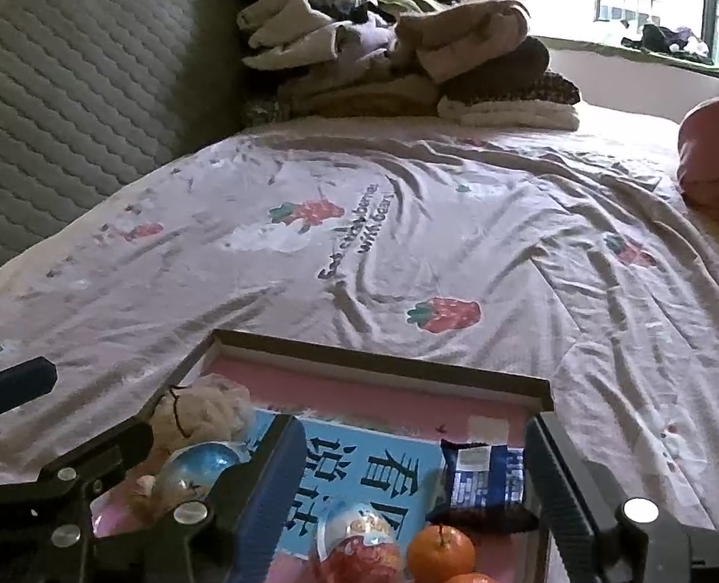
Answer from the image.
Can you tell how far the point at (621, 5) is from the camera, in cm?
About 239.3 cm from the camera.
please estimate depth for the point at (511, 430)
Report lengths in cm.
It's about 31.7 cm away.
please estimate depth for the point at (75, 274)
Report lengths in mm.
Around 573 mm.
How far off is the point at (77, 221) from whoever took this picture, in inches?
About 30.1 in from the camera.
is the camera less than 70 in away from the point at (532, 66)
yes
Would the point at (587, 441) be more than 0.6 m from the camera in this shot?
no
